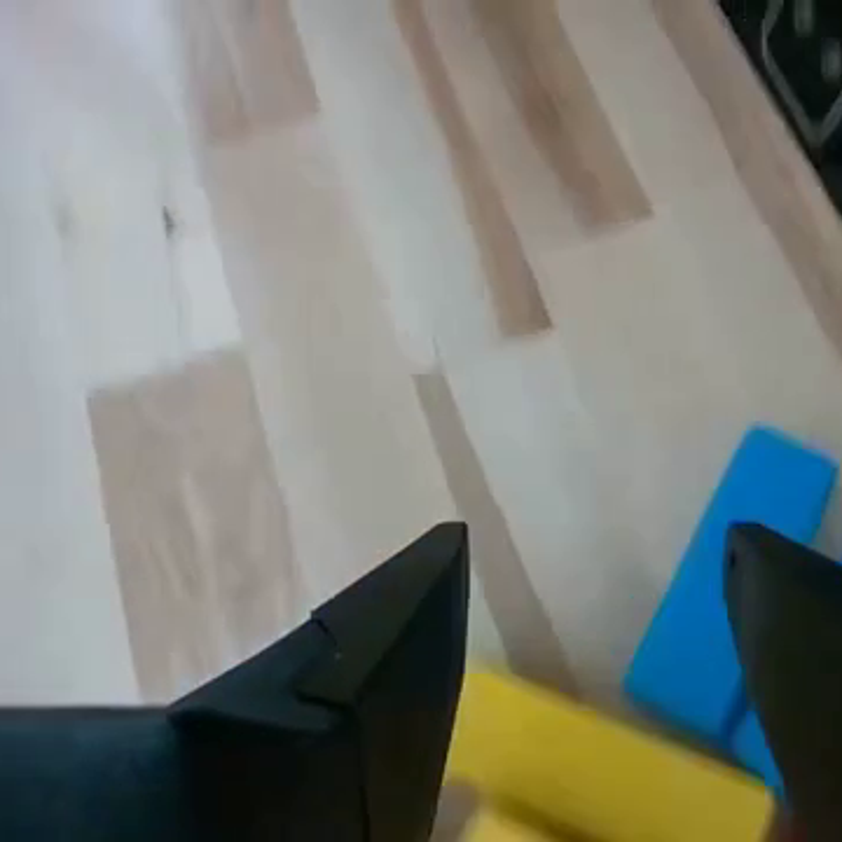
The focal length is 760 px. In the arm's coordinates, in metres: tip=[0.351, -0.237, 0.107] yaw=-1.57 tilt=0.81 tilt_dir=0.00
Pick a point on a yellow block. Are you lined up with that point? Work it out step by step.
Yellow block: at (550, 758)
Spot straight below the gripper: (571, 663)
Gap right in the picture ≈ -0.006 m
Gap up in the picture ≈ -0.022 m
Picture right, in the arm's axes = (cos(yaw), sin(yaw)) = (cos(-1.57), sin(-1.57)) = (0.001, -1.000)
Picture up, in the arm's axes = (-sin(yaw), cos(yaw)) = (1.000, 0.001)
Move = gap right × picture right + gap up × picture up = -0.006 × (0.001, -1.000) + (-0.022) × (1.000, 0.001) = (-0.022, 0.006) m
Target = tip + move = (0.351, -0.237) + (-0.022, 0.006) = (0.329, -0.231) m
Length of the move = √((-0.022)² + 0.006²) = 0.023 m
Lined up (within 0.02 m)? 0.023 ≥ 0.02, so no
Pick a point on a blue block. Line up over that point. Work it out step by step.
Blue block: at (686, 681)
Spot straight below the gripper: (571, 663)
Gap right in the picture ≈ 0.026 m
Gap up in the picture ≈ -0.006 m
Picture right, in the arm's axes = (cos(yaw), sin(yaw)) = (cos(-1.57), sin(-1.57)) = (0.001, -1.000)
Picture up, in the arm's axes = (-sin(yaw), cos(yaw)) = (1.000, 0.001)
Move = gap right × picture right + gap up × picture up = 0.026 × (0.001, -1.000) + (-0.006) × (1.000, 0.001) = (-0.006, -0.026) m
Target = tip + move = (0.351, -0.237) + (-0.006, -0.026) = (0.345, -0.263) m
Length of the move = √((-0.006)² + (-0.026)²) = 0.027 m
Lined up already (within 0.02 m)? 0.027 ≥ 0.02, so no
